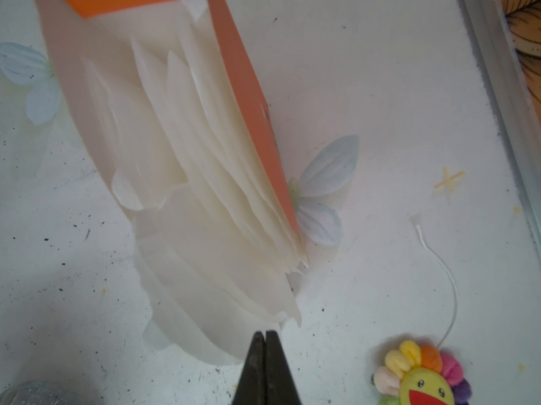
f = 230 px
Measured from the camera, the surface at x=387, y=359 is 7 inches away.
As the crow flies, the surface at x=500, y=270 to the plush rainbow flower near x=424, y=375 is 4 inches.
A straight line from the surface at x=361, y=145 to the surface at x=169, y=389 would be 10 inches long.
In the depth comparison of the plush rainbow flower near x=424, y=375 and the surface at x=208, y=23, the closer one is the surface at x=208, y=23.
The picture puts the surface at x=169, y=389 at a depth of 8 inches.
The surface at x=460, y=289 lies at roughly 7 inches from the camera.
